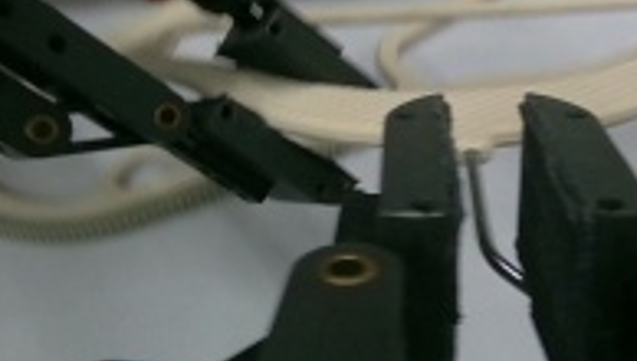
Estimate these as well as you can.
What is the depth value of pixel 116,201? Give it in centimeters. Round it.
It's roughly 21 centimeters from the lens.

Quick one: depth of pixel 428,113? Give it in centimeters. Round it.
Roughly 11 centimeters.

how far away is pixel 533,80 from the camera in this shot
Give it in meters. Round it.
I'd say 0.21 meters.

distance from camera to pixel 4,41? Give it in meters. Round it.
Its depth is about 0.12 meters.

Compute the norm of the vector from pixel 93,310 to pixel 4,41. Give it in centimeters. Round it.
Approximately 10 centimeters.

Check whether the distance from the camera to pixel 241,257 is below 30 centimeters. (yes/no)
yes

